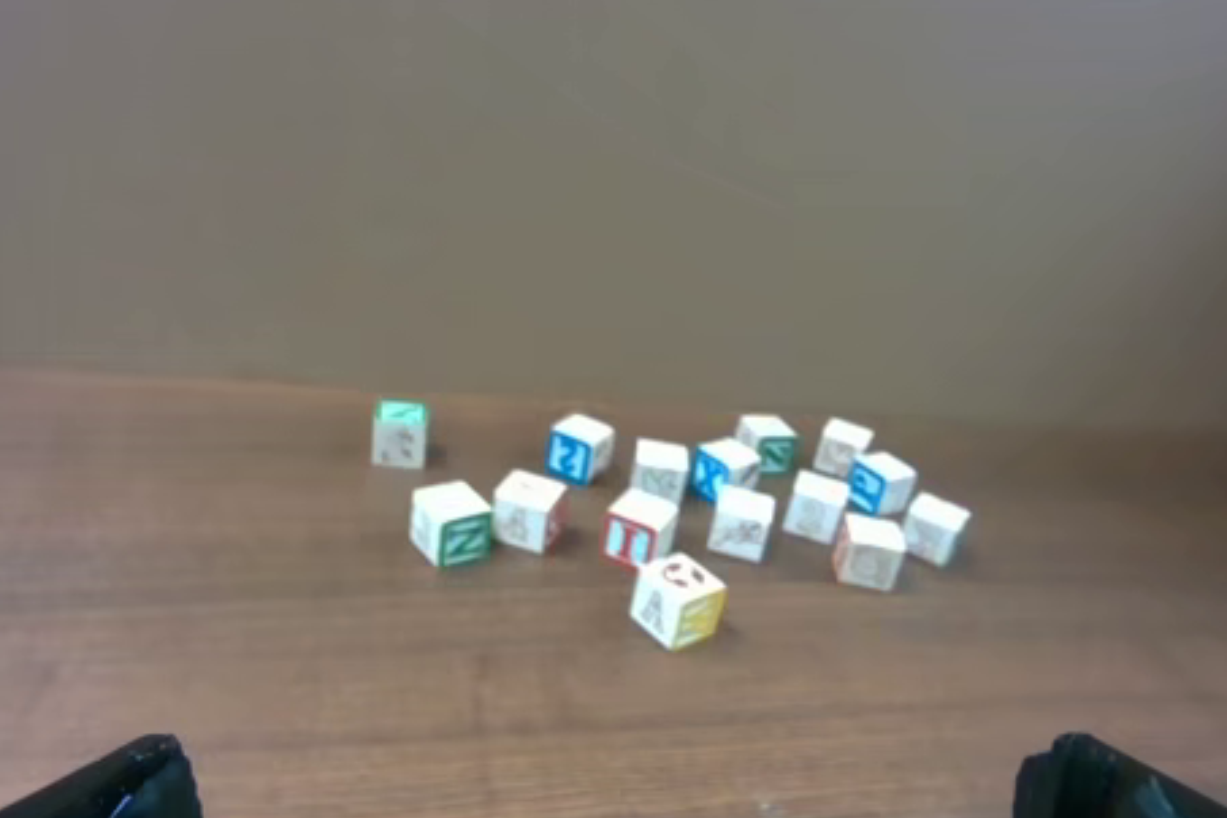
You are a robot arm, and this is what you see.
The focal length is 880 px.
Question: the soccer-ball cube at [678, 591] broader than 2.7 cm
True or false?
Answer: True.

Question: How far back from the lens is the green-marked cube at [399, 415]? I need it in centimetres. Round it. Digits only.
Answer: 51

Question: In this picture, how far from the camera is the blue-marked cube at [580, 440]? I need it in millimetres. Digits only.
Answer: 527

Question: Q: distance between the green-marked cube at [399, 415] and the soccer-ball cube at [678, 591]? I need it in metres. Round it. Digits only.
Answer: 0.21

